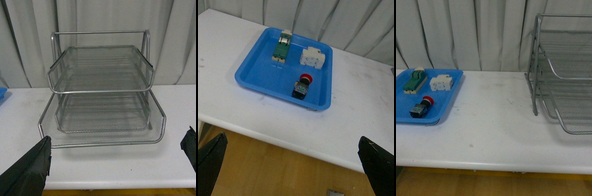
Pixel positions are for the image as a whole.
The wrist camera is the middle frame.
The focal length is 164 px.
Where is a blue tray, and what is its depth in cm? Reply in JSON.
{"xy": [263, 75], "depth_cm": 48.3}
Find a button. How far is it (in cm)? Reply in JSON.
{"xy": [302, 85], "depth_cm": 43.9}
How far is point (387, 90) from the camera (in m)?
0.56
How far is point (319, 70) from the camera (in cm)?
55.2
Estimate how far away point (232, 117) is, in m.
0.37
